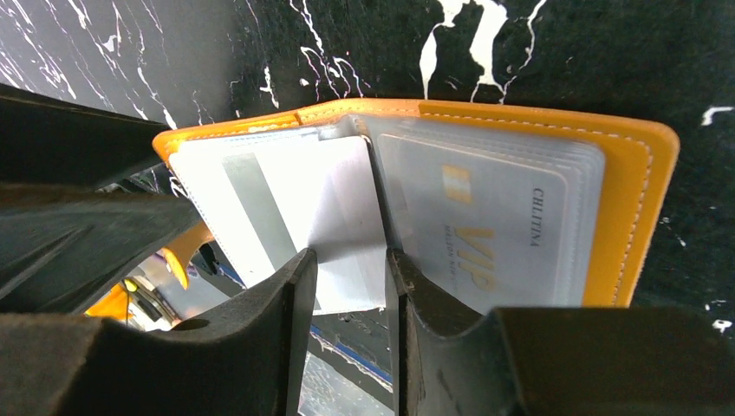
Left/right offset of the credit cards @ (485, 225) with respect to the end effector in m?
0.041 right
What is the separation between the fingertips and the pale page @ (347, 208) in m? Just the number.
0.024
